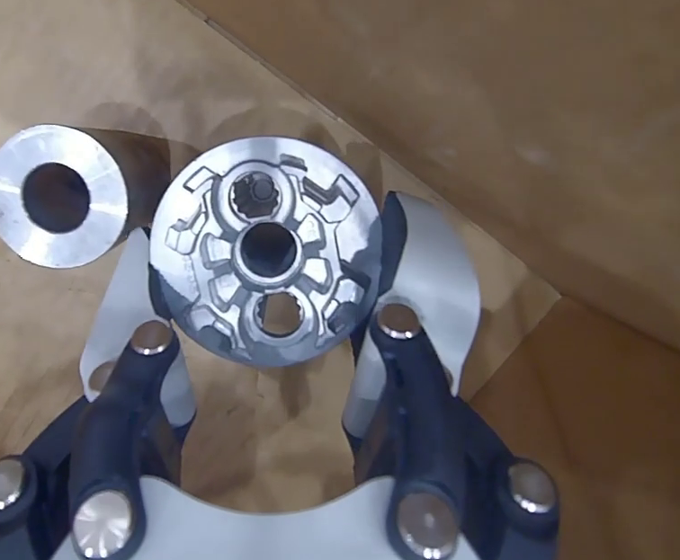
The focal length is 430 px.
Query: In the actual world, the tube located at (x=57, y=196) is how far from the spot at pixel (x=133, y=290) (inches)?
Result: 1.8 inches
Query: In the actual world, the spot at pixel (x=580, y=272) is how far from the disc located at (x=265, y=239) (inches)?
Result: 3.5 inches
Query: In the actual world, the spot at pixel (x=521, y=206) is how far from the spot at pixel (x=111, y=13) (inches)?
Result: 5.7 inches
